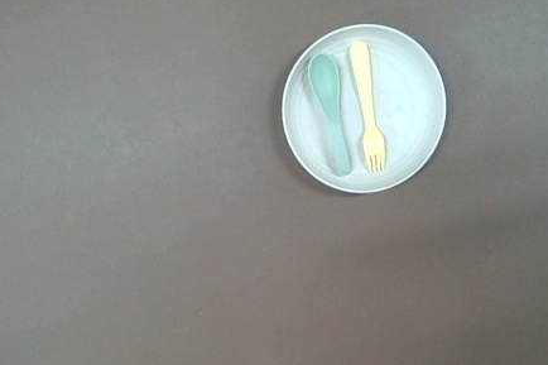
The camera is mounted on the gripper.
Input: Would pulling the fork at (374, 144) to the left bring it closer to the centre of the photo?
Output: yes
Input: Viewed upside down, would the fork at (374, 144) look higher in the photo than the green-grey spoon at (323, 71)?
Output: yes
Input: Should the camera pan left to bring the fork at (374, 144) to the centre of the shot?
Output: no
